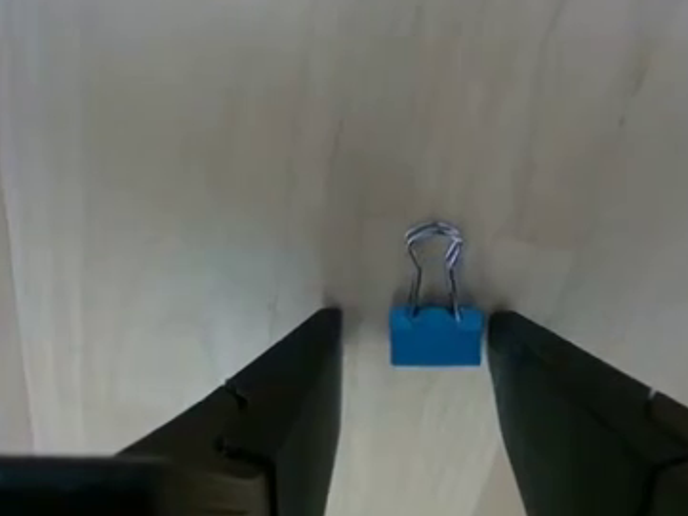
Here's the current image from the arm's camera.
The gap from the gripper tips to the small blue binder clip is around 0.2 in.
